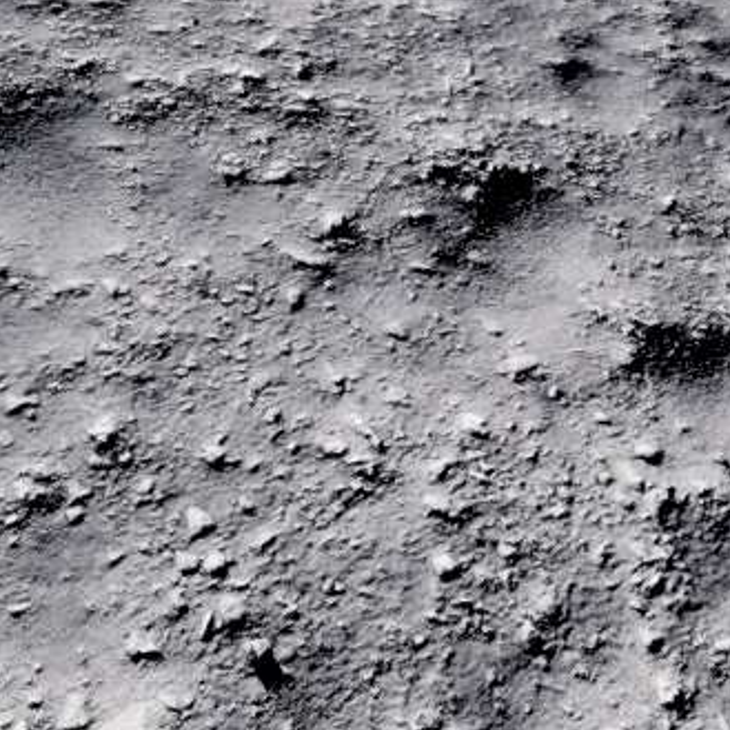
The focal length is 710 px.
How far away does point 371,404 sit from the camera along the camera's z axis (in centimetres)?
245

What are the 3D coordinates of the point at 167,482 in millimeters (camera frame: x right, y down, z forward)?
(-603, 356, 2099)

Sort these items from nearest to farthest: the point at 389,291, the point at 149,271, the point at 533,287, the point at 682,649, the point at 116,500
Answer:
the point at 116,500, the point at 682,649, the point at 149,271, the point at 389,291, the point at 533,287

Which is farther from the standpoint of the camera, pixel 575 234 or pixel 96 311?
pixel 575 234

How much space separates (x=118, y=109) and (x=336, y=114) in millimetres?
1006

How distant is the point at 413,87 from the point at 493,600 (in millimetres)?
2658

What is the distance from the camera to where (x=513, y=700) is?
1960 mm

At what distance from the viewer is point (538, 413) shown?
260 cm

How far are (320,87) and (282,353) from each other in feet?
5.53

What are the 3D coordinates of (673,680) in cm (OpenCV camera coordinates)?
(89, 92, 212)

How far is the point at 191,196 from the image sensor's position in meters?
2.85

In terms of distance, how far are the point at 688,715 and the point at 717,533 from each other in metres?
0.65

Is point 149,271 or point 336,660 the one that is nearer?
point 336,660

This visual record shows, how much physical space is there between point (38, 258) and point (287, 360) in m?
0.97

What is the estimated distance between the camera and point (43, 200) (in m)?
2.64

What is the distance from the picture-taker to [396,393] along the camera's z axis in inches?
98.5

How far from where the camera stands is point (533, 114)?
151 inches

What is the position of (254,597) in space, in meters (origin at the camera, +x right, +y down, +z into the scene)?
(-0.32, 0.65, 1.96)

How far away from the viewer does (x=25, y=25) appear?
3.28 metres

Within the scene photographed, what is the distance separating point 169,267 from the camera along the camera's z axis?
2.60 meters

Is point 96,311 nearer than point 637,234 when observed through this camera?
Yes

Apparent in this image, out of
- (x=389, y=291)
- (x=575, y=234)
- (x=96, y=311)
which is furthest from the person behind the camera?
(x=575, y=234)

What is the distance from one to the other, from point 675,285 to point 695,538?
4.13 ft
